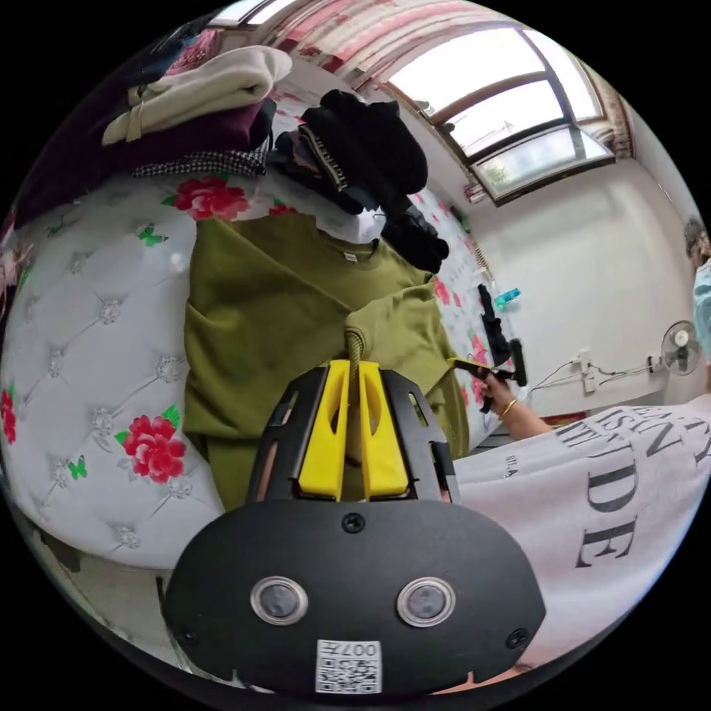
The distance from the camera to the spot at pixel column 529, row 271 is 126.6cm.
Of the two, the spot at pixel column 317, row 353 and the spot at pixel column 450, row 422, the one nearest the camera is the spot at pixel column 317, row 353.
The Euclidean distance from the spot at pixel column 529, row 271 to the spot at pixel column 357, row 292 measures 178.7cm.
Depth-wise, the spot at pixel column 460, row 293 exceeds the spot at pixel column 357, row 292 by 46.3cm.
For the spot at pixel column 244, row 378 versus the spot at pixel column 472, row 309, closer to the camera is the spot at pixel column 244, row 378.
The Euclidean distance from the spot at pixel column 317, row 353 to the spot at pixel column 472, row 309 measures 91.2cm.
